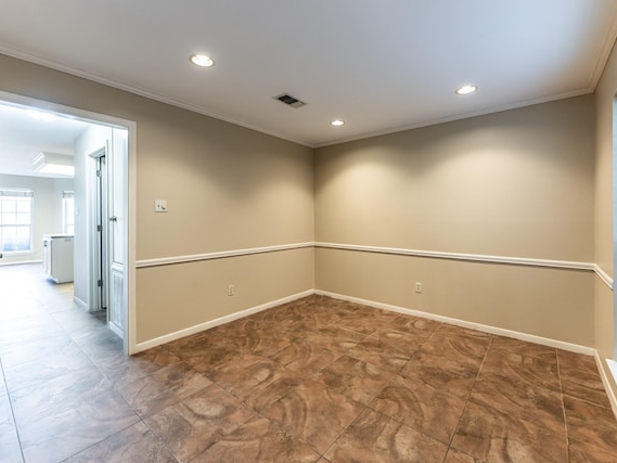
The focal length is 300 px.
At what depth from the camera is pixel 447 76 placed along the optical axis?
8.00ft

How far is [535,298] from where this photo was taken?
2933 millimetres

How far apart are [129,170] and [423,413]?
298cm

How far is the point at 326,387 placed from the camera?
7.19ft

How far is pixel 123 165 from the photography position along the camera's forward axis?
112 inches

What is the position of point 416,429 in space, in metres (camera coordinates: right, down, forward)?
(0.64, 1.17, 1.76)

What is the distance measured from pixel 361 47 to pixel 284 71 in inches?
25.2

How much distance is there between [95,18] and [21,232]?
9.29m

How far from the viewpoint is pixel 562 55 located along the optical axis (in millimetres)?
2116

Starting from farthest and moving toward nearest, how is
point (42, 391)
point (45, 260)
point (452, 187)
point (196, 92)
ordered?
1. point (45, 260)
2. point (452, 187)
3. point (196, 92)
4. point (42, 391)

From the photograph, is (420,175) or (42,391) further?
(420,175)

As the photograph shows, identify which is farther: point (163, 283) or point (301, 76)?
point (163, 283)

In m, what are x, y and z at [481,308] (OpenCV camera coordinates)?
(1.88, 0.83, 3.23)

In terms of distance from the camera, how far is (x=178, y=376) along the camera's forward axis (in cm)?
233

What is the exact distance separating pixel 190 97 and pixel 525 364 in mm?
3815

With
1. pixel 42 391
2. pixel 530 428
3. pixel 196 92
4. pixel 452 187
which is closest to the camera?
pixel 530 428

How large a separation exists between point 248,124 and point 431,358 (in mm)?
3180

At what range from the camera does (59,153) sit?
554cm

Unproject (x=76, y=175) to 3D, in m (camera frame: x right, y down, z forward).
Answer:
(-3.33, -0.81, 4.29)

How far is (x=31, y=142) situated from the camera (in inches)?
188

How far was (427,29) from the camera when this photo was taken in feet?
6.07

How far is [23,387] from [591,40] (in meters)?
4.59

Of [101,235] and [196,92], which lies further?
[101,235]
